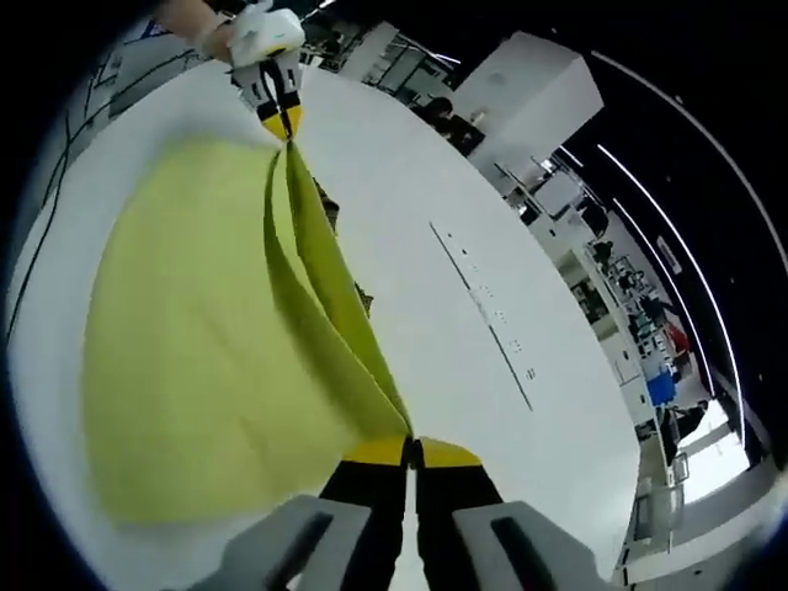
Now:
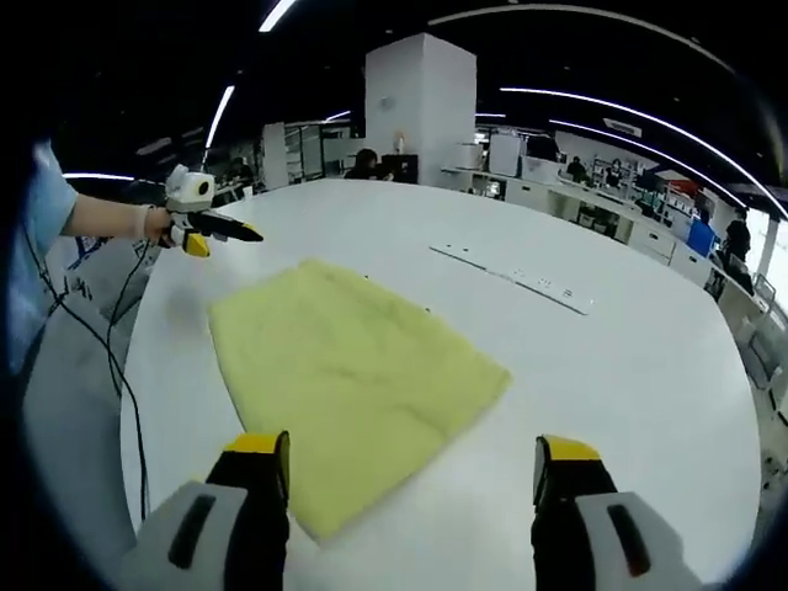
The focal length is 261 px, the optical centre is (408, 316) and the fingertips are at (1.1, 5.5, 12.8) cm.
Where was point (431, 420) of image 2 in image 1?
[271, 465]
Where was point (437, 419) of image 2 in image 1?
[279, 468]
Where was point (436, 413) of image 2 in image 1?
[283, 458]
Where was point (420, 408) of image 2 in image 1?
[268, 440]
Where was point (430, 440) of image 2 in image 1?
[256, 490]
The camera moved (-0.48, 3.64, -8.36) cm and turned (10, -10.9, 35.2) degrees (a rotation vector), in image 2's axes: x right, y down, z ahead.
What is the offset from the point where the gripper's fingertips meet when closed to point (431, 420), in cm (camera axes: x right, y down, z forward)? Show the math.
Match in image 1: (271, 465)
Lens distortion: too large to triangulate
Depth by eye ≈ 18.3 cm
Right of the camera ≈ 1.7 cm
Down from the camera ≈ 7.8 cm
Offset = (right, down, depth) - fingertips = (1.7, 7.8, 18.3) - (1.1, 5.5, 12.8) = (0.6, 2.3, 5.5) cm
Between the fingers? no
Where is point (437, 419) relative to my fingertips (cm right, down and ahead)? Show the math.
Match in image 1: (279, 468)
Lens distortion: too large to triangulate
Depth by eye ≈ 18.4 cm
Right of the camera ≈ 2.2 cm
Down from the camera ≈ 7.7 cm
Offset = (right, down, depth) - fingertips = (2.2, 7.7, 18.4) - (1.1, 5.5, 12.8) = (1.1, 2.2, 5.6) cm
Between the fingers? no
